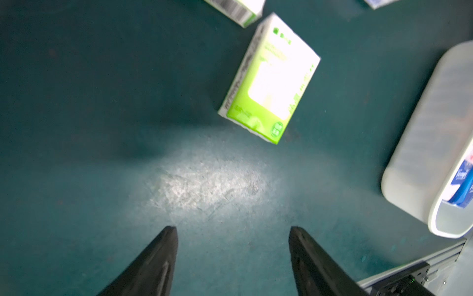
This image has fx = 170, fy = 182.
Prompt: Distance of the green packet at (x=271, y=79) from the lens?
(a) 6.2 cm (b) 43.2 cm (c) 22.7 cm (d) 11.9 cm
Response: d

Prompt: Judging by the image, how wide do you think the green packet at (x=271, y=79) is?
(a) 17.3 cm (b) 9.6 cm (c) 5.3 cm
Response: c

